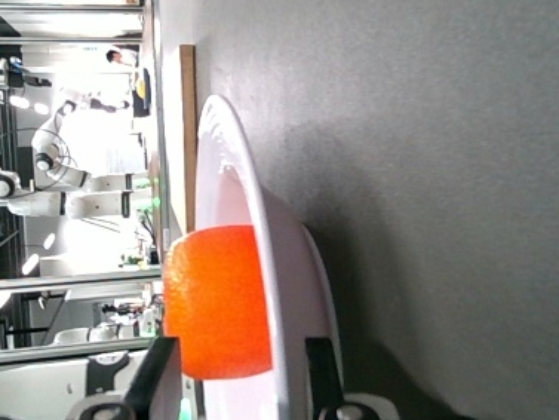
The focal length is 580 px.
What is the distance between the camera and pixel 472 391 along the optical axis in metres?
0.127

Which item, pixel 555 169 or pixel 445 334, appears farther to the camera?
pixel 445 334

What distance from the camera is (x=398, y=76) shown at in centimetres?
15.2

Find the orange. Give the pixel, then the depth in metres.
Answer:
(220, 302), 0.197 metres

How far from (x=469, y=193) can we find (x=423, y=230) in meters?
0.023

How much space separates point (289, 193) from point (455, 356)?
0.144 metres

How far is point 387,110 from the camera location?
160 mm

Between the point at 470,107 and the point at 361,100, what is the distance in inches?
2.38

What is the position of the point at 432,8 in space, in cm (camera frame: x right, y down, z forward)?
(3.6, -4.7, 13.3)

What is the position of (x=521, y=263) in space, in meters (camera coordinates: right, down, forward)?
(0.045, 0.010, 0.108)

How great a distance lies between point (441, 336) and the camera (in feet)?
0.455

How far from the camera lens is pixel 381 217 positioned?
16.8 cm

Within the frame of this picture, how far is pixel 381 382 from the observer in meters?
0.176

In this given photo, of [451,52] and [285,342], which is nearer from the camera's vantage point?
[451,52]

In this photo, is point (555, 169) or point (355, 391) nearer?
point (555, 169)

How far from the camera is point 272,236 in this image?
17.6 centimetres

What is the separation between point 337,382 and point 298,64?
0.477ft

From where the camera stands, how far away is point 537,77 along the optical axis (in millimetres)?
100
